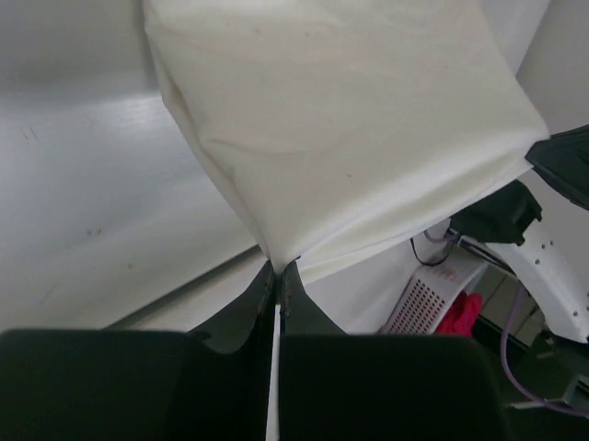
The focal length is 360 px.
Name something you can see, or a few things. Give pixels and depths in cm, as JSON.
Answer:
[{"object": "cream cloth", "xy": [340, 129], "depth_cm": 17.8}]

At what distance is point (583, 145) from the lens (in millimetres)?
259

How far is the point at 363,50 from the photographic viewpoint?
0.211 metres

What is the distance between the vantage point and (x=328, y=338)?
0.111 ft

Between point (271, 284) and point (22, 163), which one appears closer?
point (271, 284)

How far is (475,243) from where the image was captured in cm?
83.3

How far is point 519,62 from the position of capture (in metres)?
0.596

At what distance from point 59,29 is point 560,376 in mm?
739

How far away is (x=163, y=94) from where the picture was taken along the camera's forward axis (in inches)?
7.10

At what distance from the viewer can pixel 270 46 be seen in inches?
7.35

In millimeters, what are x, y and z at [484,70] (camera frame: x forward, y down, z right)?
(247, -106, 131)

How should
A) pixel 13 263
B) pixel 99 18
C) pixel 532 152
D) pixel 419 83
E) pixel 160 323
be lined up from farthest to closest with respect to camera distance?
pixel 160 323, pixel 532 152, pixel 419 83, pixel 13 263, pixel 99 18

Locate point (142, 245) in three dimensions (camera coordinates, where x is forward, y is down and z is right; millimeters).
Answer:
(239, 15, -101)

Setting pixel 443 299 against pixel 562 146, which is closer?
pixel 562 146

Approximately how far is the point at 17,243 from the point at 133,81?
0.102 m

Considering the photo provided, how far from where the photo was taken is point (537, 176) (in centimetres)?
69.7
